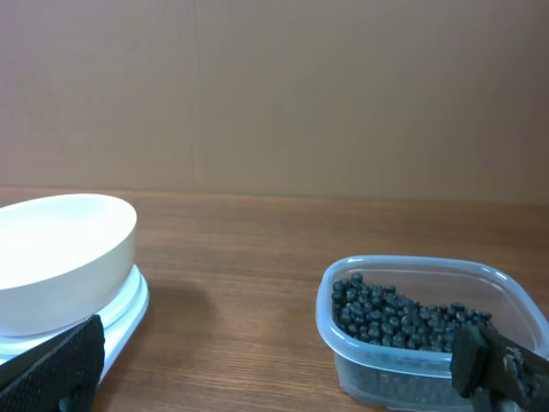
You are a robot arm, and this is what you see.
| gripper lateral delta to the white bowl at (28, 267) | Left 26 cm. |
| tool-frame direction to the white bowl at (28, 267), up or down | Down. |
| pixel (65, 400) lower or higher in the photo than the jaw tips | Lower. |
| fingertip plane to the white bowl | 24 cm. |
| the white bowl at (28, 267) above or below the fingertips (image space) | Above. |
